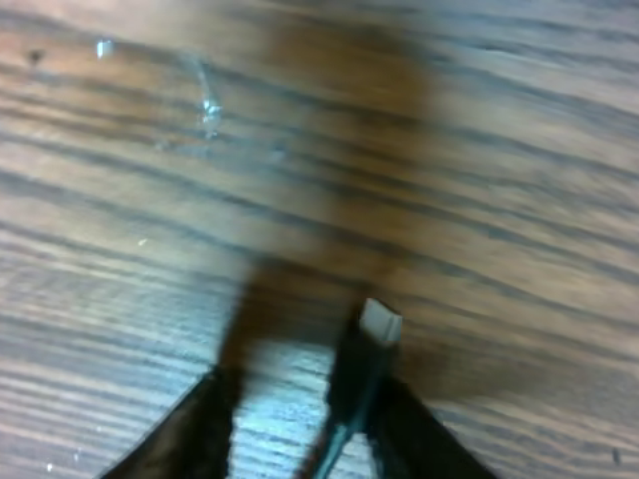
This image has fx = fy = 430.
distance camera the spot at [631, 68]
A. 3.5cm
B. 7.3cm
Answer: B
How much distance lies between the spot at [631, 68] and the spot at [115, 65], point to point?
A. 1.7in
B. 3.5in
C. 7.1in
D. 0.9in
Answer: B
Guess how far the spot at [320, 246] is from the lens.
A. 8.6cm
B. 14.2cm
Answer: A
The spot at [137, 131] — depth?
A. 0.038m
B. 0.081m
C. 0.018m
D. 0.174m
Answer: B
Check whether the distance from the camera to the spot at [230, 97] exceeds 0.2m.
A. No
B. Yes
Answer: A
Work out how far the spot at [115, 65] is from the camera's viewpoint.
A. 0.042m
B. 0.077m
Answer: B
